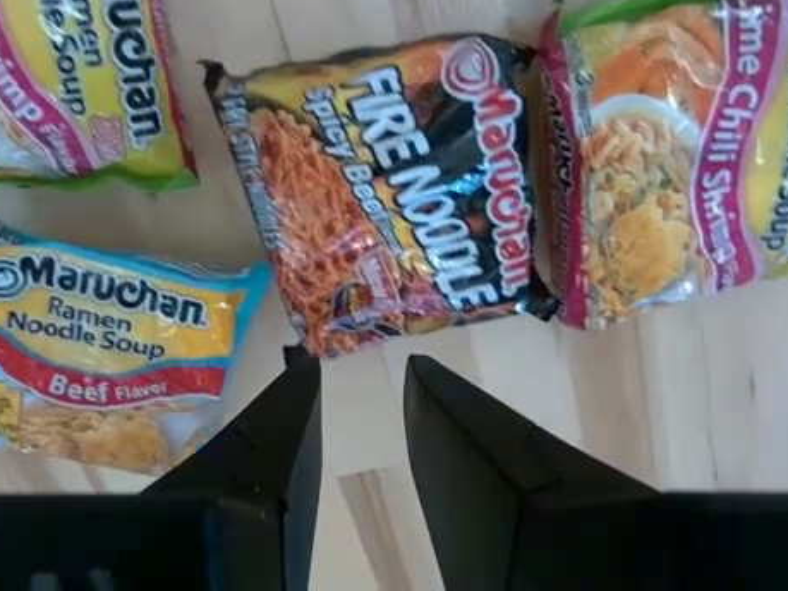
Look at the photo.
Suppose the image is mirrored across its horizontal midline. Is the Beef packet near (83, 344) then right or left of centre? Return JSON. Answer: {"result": "left"}
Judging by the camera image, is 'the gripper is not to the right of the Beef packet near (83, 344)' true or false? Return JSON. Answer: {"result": "false"}
